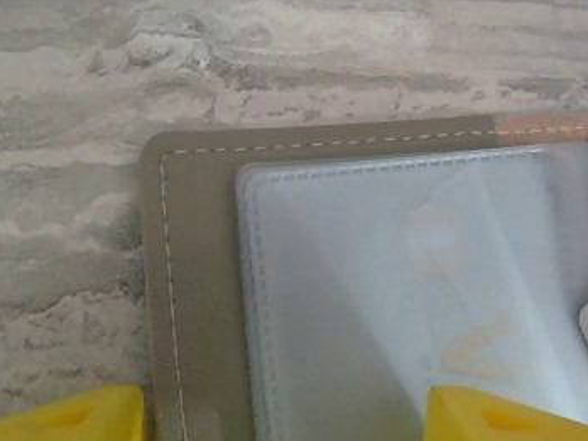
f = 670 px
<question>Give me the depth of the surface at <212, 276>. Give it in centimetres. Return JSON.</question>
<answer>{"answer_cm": 10.0}</answer>
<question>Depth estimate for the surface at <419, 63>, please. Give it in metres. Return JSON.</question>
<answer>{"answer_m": 0.112}</answer>
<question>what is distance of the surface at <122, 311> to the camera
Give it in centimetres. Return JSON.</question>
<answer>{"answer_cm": 9.7}</answer>
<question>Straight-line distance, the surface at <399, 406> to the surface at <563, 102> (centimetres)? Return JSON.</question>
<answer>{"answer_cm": 6.1}</answer>
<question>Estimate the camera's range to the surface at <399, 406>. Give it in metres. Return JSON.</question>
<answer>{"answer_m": 0.102}</answer>
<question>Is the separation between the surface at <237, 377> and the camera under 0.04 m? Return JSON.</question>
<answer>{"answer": false}</answer>
